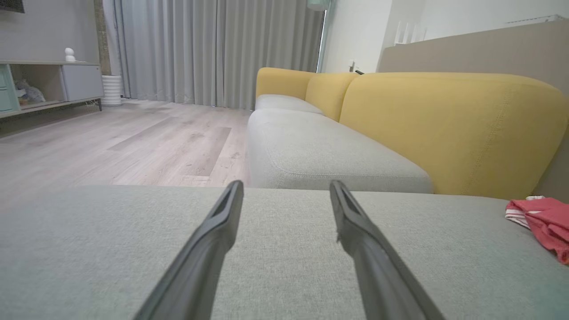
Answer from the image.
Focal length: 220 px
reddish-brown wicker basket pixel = not visible
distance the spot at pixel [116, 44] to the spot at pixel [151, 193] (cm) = 380.2
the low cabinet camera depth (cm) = 176.5
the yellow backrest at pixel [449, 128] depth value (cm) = 70.5
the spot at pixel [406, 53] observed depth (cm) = 139.9
